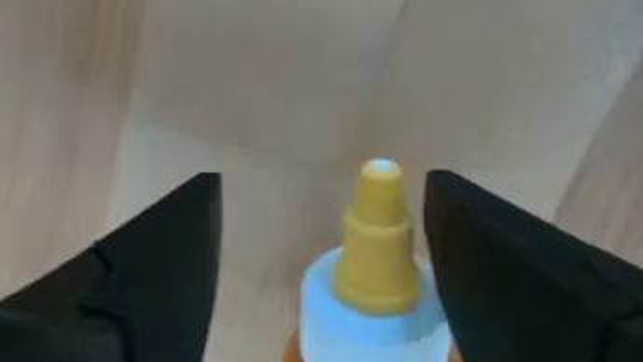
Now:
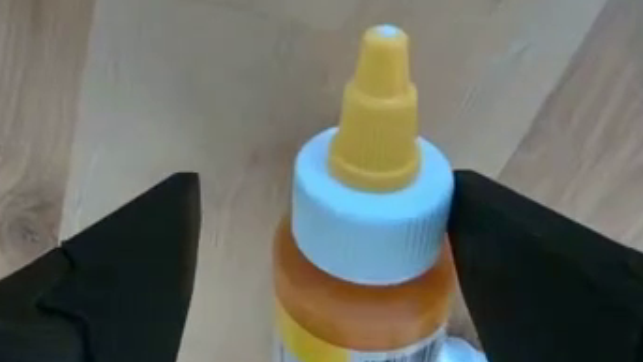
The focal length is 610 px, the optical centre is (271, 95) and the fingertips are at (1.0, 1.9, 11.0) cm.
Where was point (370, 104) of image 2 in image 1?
[367, 231]
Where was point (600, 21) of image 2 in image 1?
[590, 158]
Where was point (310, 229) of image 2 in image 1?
[316, 349]
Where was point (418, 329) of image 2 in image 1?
out of view
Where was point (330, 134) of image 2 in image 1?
[335, 255]
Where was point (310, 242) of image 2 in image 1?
out of view
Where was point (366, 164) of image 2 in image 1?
[367, 287]
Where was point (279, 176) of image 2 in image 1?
[288, 294]
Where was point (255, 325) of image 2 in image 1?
out of view
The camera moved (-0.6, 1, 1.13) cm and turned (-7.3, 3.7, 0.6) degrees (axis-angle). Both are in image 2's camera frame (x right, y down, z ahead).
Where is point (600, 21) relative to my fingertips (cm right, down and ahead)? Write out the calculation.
Match in image 1: (590, 158)
Lens distortion: small
Without the rotation = (590, 158) rotated by (7.3, -3.7, -0.6) degrees = (540, 76)
Shift in x = 540 - 600 = -60 px
Pixels from centre = 540 - 271 = 269 px
Depth = (focal length * move right - pixels from centre * move ahead) / shift = (610 * (-0.6) - 269 * 1.13) / (-60) = (-366 - 303.97) / (-60) = -669.97 / (-60) = 11.2 cm
Right of the camera = (x - centre x) * depth / focal length = (600 - 271) * 11.2 / 610 = 6.0 cm
Down from the camera = (y - centre y) * depth / focal length = (21 - 95) * 11.2 / 610 = -1.4 cm
From the fingertips = (right, down, depth) - fingertips = (6.0, -1.4, 11.2) - (1.0, 1.9, 11.0) = (5.0, -3.3, 0.2) cm
Between the fingers? no
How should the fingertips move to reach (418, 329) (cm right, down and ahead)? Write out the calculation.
Match in image 1: out of view, so can't triangulate
Depth ~ 10.0 cm
Right of the camera = (x - centre x) * depth / focal length = (418 - 271) * 10.0 / 610 = 2.4 cm
Down from the camera = (y - centre y) * depth / focal length = (329 - 95) * 10.0 / 610 = 3.8 cm
From the fingertips = (right, down, depth) - fingertips = (2.4, 3.8, 10.0) - (1.0, 1.9, 11.0) = (1.4, 1.9, -1.0) cm
Between the fingers? maybe
